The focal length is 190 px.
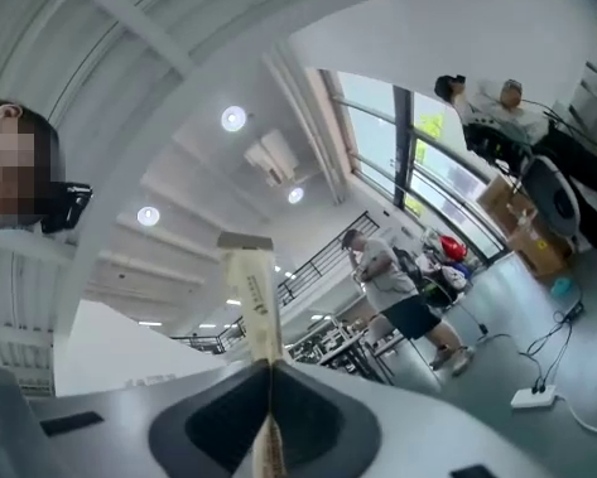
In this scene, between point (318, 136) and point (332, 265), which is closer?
point (318, 136)

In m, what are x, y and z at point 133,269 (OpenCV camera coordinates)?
(-5.832, 0.903, 5.204)

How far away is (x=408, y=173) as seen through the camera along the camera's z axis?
3745mm

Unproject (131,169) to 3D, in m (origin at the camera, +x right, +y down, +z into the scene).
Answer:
(-1.189, -0.558, 1.070)

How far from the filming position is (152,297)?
6.32 m

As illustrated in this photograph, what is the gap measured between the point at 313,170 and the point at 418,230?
3.53 metres

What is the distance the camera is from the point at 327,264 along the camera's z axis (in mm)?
6528

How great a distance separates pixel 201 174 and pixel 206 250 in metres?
3.07

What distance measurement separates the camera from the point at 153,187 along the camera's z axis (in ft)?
13.94

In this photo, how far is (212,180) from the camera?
5.22 m

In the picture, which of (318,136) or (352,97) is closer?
(352,97)

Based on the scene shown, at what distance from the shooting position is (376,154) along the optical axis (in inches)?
172.32

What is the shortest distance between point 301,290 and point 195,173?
5.09 meters

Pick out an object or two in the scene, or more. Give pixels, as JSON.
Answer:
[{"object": "paper-wrapped toothbrush", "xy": [251, 294]}]

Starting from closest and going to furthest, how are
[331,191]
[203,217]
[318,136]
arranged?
[318,136] → [203,217] → [331,191]

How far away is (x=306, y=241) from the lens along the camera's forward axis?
23.584 feet

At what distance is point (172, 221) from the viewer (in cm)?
526.0

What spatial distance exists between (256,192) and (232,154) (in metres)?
1.61
